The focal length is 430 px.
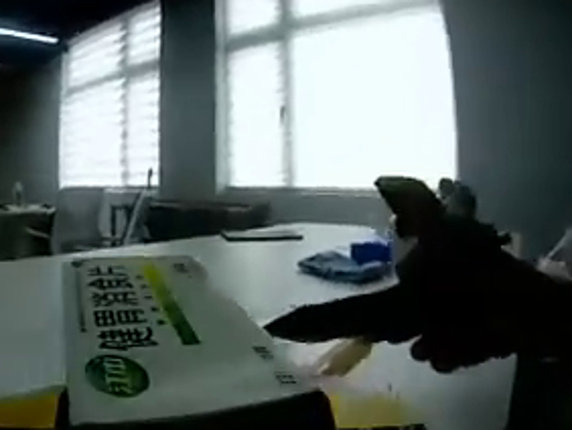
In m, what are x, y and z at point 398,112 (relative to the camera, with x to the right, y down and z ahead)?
(0.659, -0.569, 2.347)

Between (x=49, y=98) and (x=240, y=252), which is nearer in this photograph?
(x=240, y=252)

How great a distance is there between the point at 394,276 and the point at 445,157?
1483 millimetres

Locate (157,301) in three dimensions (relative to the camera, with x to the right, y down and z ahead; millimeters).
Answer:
(-45, 31, 146)

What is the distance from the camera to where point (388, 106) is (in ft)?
7.801

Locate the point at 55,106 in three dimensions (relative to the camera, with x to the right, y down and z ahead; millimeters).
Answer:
(-2449, -1170, 4018)

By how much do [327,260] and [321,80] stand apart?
5.934ft

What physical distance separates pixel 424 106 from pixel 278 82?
39.48 inches

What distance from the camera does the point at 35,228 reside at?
2974 millimetres

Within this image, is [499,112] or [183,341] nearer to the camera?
[183,341]

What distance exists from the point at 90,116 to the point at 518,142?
3660 mm

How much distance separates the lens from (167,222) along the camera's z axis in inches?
115.11

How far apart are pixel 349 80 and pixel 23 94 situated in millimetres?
4113

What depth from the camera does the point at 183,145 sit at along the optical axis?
10.357 feet

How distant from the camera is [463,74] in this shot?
82.68 inches

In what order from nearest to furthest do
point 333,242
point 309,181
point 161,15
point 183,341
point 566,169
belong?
point 183,341
point 333,242
point 566,169
point 309,181
point 161,15

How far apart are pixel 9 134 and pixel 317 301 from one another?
5.302 m

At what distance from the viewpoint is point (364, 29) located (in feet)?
7.867

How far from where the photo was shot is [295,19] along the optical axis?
8.664 feet

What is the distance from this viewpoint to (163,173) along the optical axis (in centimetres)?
329.1

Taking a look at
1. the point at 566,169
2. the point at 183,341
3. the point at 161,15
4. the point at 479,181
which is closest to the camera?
the point at 183,341

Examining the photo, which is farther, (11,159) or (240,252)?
(11,159)

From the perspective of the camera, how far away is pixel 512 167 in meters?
2.005
